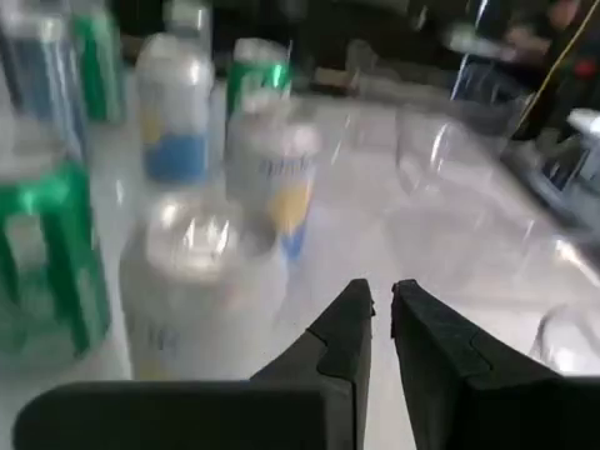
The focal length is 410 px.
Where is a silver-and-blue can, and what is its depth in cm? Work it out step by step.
Position in the image: (174, 64)
Edges: (175, 38), (175, 183)
Size in the image = 183 − 38 = 145 px
Actual size ≈ 13.4 cm
Distance from the camera = focal length × actual size ÷ size in the image = 410 × 13.4 ÷ 145 = 37.9 cm
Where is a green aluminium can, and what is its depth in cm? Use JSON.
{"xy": [21, 270], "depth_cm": 18.4}
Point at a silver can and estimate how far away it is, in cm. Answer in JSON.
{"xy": [203, 263], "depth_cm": 15.0}
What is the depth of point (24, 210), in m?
0.176
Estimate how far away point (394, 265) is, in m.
0.391
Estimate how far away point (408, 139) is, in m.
0.699
